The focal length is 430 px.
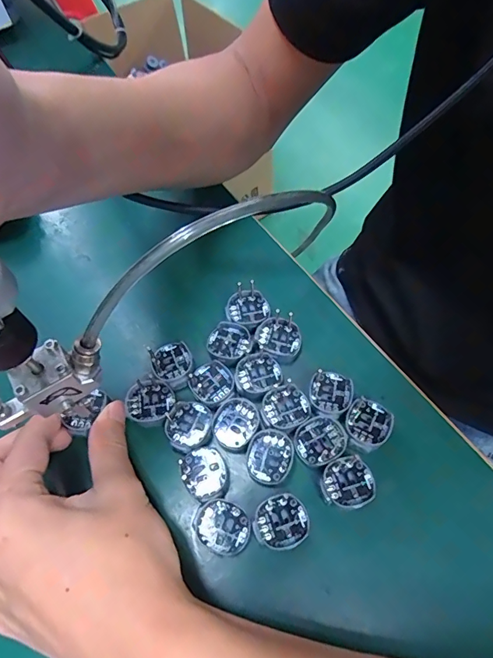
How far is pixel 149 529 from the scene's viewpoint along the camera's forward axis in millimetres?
191

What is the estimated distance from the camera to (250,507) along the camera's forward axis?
0.22m

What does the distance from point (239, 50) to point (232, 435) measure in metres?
0.26

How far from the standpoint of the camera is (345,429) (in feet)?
0.79

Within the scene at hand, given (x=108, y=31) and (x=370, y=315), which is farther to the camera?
(x=108, y=31)

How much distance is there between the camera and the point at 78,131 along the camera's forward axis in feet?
0.50

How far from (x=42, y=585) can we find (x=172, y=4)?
134.1cm

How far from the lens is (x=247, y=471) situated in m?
0.23

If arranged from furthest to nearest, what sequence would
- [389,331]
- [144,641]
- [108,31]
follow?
[108,31]
[389,331]
[144,641]

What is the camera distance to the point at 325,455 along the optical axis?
0.768ft

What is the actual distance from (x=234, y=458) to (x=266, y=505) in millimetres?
29

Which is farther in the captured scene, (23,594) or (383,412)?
(383,412)

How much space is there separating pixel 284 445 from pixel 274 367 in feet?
0.15

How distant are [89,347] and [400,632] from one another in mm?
195

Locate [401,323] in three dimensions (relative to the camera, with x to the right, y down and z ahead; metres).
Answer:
(0.154, -0.006, 0.429)

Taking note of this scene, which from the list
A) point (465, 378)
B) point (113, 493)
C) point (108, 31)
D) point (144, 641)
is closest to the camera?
point (144, 641)

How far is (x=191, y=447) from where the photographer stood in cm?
24.0

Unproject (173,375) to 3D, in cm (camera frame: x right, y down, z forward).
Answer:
(-4.4, 2.8, 25.9)

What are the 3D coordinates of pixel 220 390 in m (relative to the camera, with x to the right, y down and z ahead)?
(-0.015, 0.036, 0.254)

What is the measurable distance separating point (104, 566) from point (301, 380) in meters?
0.15

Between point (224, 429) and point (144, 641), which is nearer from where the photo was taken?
point (144, 641)

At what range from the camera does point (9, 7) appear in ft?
1.48

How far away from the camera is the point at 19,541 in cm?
17.1
